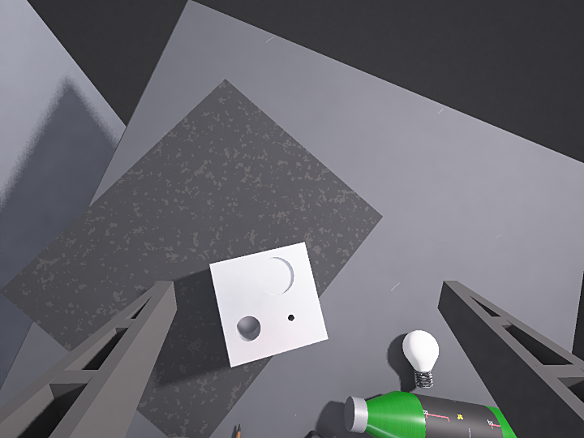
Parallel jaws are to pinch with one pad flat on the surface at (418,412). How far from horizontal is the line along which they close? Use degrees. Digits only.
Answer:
50
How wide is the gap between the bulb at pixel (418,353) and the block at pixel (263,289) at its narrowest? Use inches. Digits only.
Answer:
4
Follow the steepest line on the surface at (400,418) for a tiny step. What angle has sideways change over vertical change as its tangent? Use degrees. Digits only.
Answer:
56
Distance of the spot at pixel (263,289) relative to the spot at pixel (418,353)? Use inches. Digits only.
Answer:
7
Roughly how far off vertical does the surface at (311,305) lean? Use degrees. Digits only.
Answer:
90
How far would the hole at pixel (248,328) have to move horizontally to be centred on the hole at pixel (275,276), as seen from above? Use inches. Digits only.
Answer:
2
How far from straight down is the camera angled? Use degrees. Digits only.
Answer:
13
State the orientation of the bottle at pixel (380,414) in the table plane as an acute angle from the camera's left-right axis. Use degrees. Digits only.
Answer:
11
